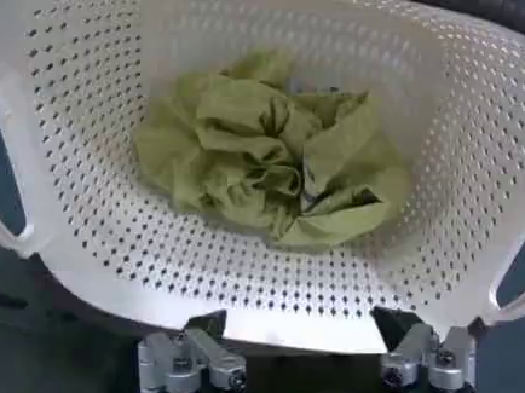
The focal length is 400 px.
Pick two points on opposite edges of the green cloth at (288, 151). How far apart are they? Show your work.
Real span: about 33.0 cm
Opposite edges: (152, 103), (408, 193)
Span in pixels = sqrt((408 - 152)^2 + (193 - 103)^2) = 271 px
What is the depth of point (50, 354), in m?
0.567
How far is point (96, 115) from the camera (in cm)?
41.0
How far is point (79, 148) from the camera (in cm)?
38.8
